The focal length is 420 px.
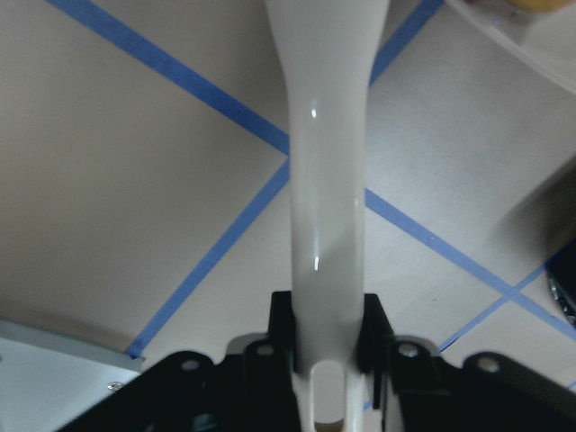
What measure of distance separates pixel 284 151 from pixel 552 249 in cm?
23.9

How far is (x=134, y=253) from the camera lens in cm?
24.8

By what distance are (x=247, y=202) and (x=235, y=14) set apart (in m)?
0.100

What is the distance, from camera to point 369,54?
12.3 cm

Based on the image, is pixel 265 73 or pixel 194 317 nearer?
pixel 265 73

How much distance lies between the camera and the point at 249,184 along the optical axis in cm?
23.8

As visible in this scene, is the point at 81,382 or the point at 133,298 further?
the point at 81,382

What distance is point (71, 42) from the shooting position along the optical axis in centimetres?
17.9

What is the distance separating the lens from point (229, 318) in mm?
296

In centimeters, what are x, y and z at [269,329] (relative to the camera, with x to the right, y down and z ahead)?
(-0.8, 3.4, 12.4)

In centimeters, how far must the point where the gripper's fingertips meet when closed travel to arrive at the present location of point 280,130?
10.6

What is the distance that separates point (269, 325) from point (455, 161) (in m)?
0.183

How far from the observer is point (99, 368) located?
0.285m

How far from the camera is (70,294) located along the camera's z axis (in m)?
0.255

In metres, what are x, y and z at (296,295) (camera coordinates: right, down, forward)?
(0.000, 0.026, 0.136)

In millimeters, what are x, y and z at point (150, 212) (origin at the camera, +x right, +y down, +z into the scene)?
(-81, -1, 235)

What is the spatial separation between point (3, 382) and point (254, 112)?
24.2 centimetres

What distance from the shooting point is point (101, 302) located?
26.3cm

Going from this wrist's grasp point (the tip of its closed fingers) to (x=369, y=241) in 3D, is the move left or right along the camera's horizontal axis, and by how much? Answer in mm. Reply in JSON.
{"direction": "right", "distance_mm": 38}

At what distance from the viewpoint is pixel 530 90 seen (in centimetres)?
24.2

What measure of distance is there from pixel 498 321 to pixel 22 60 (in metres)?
0.387

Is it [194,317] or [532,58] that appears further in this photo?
[194,317]

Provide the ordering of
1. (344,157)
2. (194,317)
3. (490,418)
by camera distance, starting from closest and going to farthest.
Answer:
(490,418) → (344,157) → (194,317)

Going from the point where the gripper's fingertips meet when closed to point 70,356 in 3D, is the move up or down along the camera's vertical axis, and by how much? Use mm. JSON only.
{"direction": "down", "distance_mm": 54}

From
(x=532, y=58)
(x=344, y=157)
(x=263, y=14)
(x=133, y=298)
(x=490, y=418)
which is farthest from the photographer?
(x=133, y=298)

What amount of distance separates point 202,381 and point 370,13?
0.351 ft

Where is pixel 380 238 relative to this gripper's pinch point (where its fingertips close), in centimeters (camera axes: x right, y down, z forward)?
(4.6, -2.2, 12.5)
